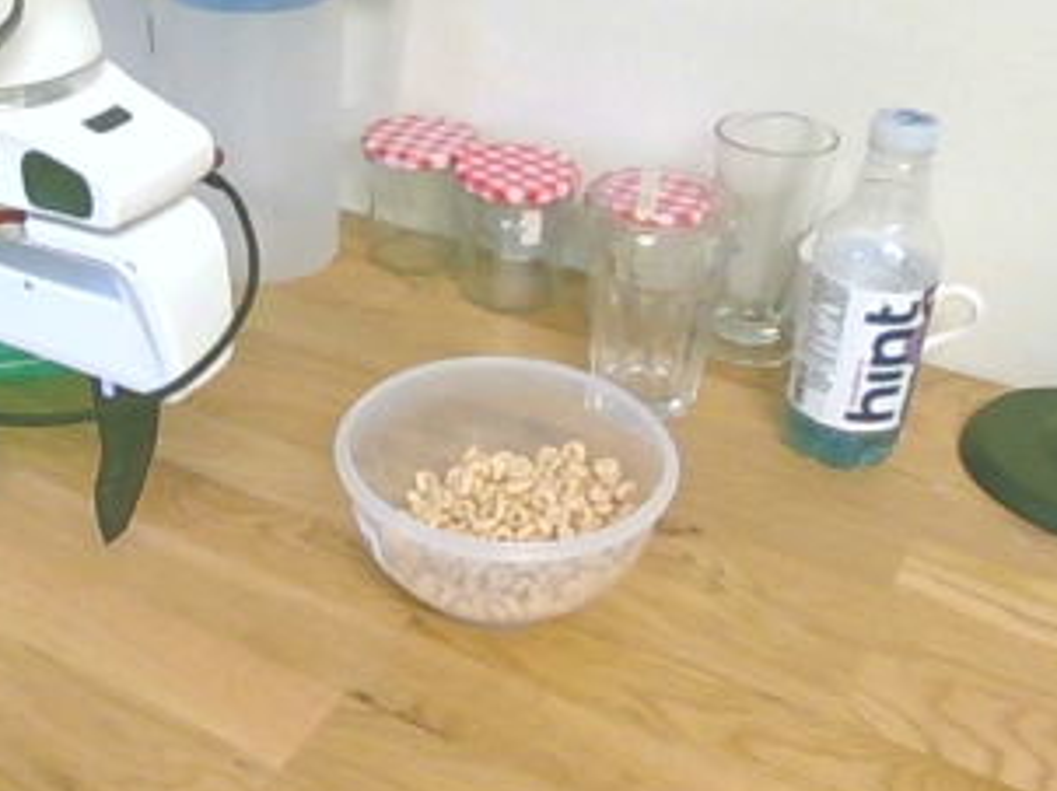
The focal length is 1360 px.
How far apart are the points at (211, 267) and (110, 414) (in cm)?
8.7
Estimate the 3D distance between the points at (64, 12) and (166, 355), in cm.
13.4
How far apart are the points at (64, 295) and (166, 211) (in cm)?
5.9
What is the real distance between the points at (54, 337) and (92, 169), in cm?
9.4
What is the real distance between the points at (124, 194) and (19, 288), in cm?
9.2
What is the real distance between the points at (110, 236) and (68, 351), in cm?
7.5
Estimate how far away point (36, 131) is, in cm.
50.4
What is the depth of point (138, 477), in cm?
60.9
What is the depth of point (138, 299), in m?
0.523
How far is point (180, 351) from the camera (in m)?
0.526
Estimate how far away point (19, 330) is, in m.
0.571
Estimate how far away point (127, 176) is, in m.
0.497
